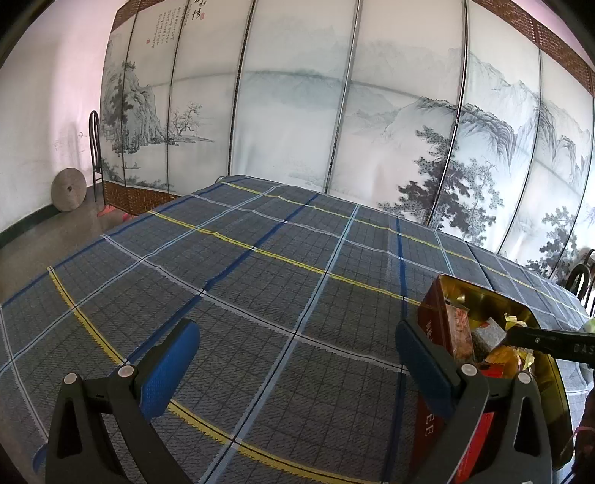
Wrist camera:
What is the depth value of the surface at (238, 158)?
108.9 centimetres
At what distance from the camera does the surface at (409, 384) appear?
15.8 centimetres
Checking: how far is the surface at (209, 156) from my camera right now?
112.9 centimetres
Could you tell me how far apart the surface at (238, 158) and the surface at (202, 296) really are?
100.9 centimetres
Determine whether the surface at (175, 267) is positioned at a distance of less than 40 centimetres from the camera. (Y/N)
Y
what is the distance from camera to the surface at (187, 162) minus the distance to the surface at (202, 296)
96.6 centimetres
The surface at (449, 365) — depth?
6.2 centimetres
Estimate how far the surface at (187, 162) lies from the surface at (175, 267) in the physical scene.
116.4 centimetres
